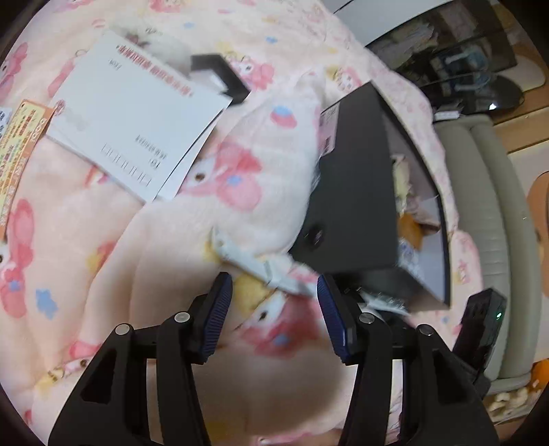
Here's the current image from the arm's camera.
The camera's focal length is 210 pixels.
<question>What depth does the camera see point <195, 161> at? Use a full sentence.</question>
<answer>Point <195, 161> appears at a camera distance of 5.7 inches.</answer>
<question>how far point <360, 218> from point <132, 233>
Use a full sentence.</question>
<answer>The real-world distance between point <360, 218> and point <132, 233> is approximately 6.0 inches.</answer>
<question>When you look at this photo, can you tell me which of the two, point <121, 258> or point <118, 347>, is positioned farther away from the camera that took it? Use a full sentence.</question>
<answer>Comparing point <118, 347> and point <121, 258>, the more distant object is point <121, 258>.</answer>
<question>From the camera's point of view, is point <132, 233> or point <360, 218> farther away? Use a full sentence.</question>
<answer>As for point <360, 218> and point <132, 233>, the farther away is point <360, 218>.</answer>
<question>Looking at this photo, what's the depth of point <128, 253>? Use a full sentence.</question>
<answer>In this image, the depth of point <128, 253> is roughly 4.1 inches.</answer>
<question>Guess how far point <190, 101> is from the lens. Use a full sentence.</question>
<answer>Point <190, 101> has a depth from the camera of 4.9 inches.</answer>
